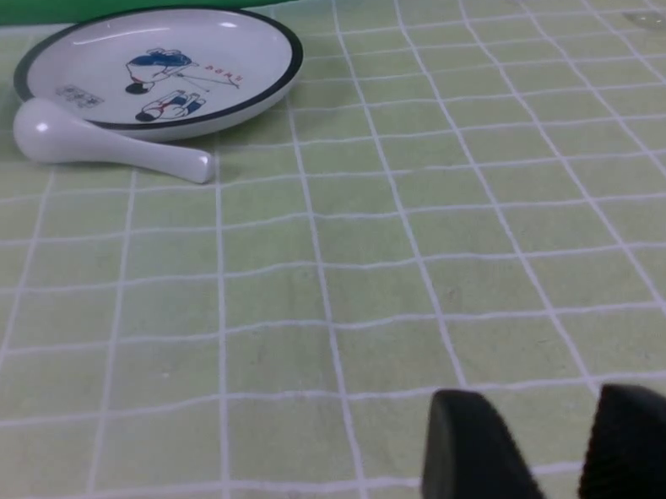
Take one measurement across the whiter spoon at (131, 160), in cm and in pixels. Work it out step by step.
Physical size ≈ 12.0 cm
Endpoints: (13, 121), (200, 183)
Size in the image = √((200 − 13)² + (183 − 121)²) = 197 px
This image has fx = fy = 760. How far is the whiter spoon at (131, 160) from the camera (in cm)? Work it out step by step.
Depth = focal length × physical size ÷ size in the image = 760 × 12.0 ÷ 197 = 46.3 cm
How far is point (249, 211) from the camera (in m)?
0.409
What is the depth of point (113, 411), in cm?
30.5
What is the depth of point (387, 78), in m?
0.523
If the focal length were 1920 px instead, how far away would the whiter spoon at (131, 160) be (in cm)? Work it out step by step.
Depth = focal length × physical size ÷ size in the image = 1920 × 12.0 ÷ 197 = 117.0 cm
